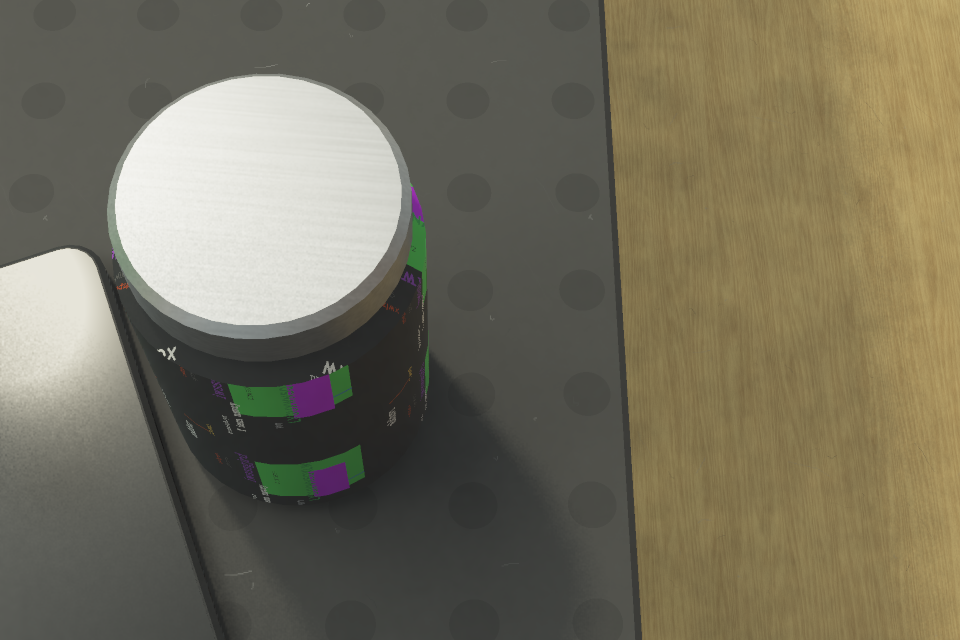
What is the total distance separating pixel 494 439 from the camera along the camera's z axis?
1.268 ft

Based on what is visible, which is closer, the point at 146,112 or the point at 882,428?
the point at 146,112

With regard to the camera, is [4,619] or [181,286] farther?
[4,619]

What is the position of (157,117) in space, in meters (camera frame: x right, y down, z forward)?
(-0.066, -0.041, 0.304)

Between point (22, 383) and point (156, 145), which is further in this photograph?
point (22, 383)

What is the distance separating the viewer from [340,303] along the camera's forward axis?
11.32 inches

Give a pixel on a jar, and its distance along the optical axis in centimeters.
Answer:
(277, 283), 28.8 centimeters

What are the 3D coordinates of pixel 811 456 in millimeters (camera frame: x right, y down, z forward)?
(297, 122, 1334)

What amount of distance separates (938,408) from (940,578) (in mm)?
159

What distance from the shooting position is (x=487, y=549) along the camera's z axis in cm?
37.4

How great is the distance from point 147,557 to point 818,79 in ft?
4.111

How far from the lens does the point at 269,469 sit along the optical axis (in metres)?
0.347

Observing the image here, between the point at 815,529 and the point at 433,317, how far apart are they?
97.3cm

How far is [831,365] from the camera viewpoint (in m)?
1.372

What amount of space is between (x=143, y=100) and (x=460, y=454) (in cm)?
14.1

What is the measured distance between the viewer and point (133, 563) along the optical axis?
1.189ft

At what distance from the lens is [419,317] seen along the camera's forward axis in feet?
1.069

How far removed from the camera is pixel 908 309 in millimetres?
1397
